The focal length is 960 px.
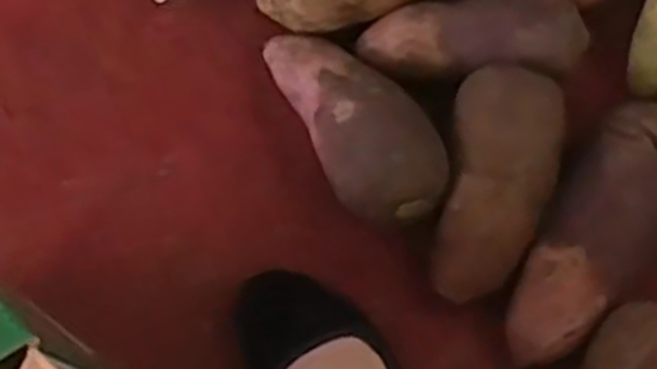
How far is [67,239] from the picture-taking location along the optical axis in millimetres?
729

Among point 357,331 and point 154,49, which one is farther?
point 154,49

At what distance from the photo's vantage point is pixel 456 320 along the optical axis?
69.1 cm

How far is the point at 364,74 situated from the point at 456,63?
7.6 centimetres

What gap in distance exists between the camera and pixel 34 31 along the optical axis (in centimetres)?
77.8

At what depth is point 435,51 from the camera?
714 millimetres

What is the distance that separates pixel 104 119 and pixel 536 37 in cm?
33.5

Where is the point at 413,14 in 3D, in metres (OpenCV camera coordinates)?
(0.063, -0.127, 0.718)

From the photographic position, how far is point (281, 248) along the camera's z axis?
72.5cm

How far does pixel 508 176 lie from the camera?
652mm

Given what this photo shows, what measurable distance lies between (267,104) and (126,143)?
0.112m

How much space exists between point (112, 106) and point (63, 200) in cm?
8.2

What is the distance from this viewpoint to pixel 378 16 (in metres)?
0.739

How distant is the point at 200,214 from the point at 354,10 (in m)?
0.191

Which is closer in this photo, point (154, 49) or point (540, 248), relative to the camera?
point (540, 248)

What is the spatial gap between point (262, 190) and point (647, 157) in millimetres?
285

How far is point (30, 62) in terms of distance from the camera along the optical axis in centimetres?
77.2

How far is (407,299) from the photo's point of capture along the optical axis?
2.302ft

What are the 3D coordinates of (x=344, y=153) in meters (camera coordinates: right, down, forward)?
(0.011, -0.022, 0.672)

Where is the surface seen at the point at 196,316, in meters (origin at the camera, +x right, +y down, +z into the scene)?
(-0.097, 0.098, 0.718)
